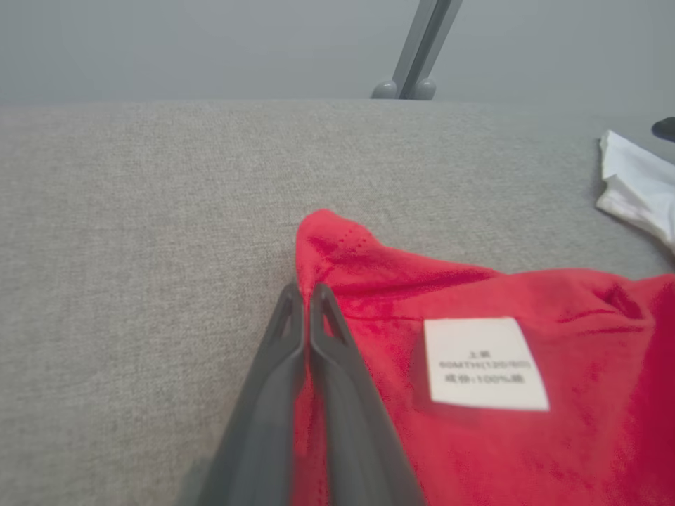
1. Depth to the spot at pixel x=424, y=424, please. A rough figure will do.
Looks like 10 centimeters.
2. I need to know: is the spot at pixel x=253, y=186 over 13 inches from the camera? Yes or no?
No.
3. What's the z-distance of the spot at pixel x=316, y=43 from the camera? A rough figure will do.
42 centimeters or so.
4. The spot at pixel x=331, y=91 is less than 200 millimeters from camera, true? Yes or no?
No.
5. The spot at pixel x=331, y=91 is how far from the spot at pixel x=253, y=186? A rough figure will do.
Roughly 37 centimeters in a straight line.
